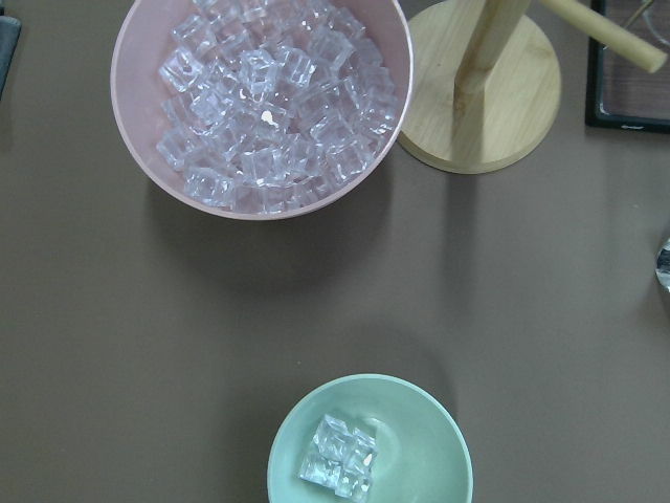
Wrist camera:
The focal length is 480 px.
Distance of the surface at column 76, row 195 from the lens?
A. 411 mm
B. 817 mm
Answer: A
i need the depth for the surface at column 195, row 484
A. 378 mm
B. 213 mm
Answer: A
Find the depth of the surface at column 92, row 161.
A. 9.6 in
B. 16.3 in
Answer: B
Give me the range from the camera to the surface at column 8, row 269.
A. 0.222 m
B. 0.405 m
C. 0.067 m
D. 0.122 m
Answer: B
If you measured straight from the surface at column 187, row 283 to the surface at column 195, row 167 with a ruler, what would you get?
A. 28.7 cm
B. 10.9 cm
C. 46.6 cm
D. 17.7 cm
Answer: B
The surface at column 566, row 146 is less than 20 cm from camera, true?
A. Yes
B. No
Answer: B
